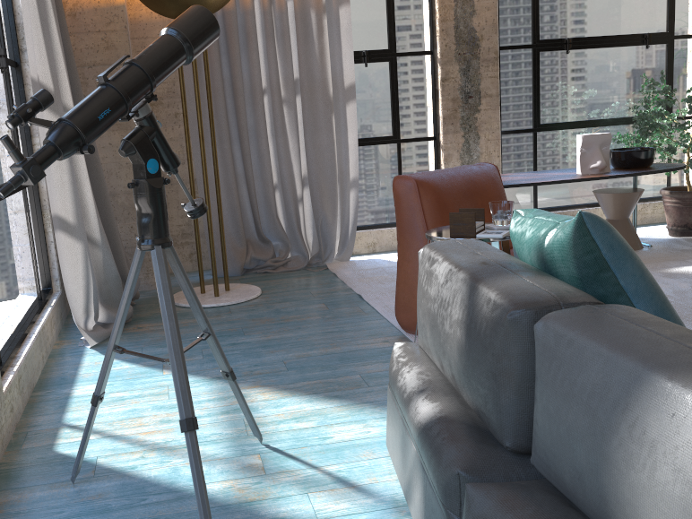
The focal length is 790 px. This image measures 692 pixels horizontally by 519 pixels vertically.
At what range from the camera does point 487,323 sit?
1.71 m

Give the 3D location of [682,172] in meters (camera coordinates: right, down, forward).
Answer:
(2.72, -0.70, 6.60)

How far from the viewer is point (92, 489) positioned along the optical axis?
238 cm

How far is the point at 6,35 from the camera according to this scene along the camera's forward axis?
4.04 meters

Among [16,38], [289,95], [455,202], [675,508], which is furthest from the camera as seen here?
[289,95]

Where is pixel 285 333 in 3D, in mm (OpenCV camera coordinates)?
(-305, 370, 3979)

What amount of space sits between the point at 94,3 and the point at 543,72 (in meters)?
3.33

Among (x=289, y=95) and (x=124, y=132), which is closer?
(x=124, y=132)

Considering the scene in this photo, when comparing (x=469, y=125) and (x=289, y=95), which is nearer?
(x=289, y=95)

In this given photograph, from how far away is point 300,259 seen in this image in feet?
18.3

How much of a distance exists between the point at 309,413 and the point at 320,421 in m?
0.09

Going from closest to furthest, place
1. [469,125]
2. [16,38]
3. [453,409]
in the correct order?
1. [453,409]
2. [16,38]
3. [469,125]

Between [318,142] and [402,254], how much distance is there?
1956 millimetres

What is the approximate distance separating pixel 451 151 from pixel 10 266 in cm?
352

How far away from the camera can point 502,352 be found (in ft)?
5.37

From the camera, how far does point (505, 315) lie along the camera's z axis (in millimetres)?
1632

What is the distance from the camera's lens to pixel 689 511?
3.44 feet

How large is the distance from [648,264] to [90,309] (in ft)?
10.7

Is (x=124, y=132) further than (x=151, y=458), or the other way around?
(x=124, y=132)

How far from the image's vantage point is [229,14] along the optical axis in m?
5.30

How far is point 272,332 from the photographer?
401 cm

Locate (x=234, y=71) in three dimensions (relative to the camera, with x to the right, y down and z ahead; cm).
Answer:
(-75, -127, 536)

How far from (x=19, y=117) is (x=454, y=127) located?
14.5 ft
